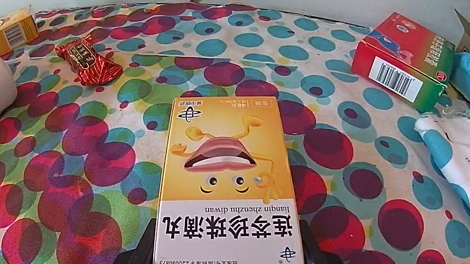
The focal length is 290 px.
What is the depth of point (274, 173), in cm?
11.2
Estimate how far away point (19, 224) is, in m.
0.124
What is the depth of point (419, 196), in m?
0.138
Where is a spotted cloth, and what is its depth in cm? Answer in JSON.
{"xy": [33, 203], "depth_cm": 13.3}
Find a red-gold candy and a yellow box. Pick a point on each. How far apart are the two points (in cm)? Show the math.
Red-gold candy: pixel (91, 66), depth: about 18.6 cm
Yellow box: pixel (228, 230), depth: about 9.7 cm
Gap in the image plane: about 13.2 cm
Depth gap = 18.6 - 9.7 = 8.9 cm
Distance = sqrt(gap in the image plane^2 + depth gap^2) = sqrt(13.2^2 + 8.9^2) = 15.9 cm
